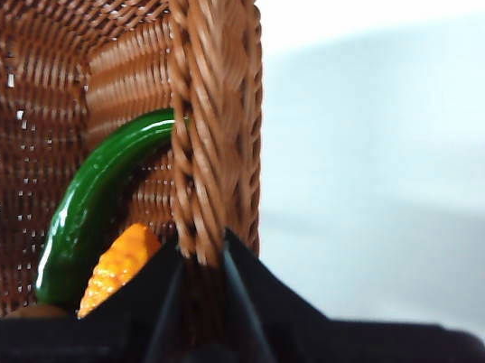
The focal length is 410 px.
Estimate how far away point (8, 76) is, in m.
0.25
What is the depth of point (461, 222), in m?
0.27
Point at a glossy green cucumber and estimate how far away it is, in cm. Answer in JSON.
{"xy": [92, 209], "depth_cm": 20.9}
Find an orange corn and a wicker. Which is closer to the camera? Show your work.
Orange corn: pixel (119, 266), depth ≈ 18.3 cm
Wicker: pixel (200, 258), depth ≈ 11.1 cm
Compare the depths: 11.1 < 18.3
Closer to the camera: wicker
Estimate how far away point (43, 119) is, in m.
0.26
